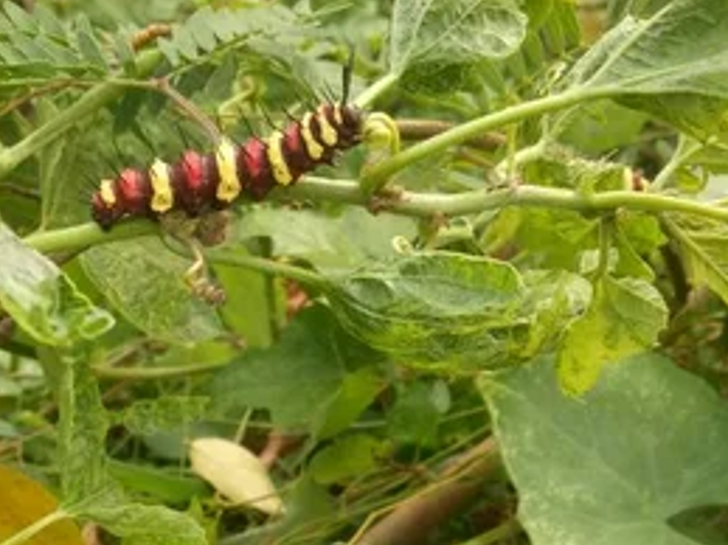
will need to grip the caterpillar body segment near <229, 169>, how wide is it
8mm
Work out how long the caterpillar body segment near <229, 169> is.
38mm
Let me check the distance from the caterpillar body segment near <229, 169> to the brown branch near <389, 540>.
139mm
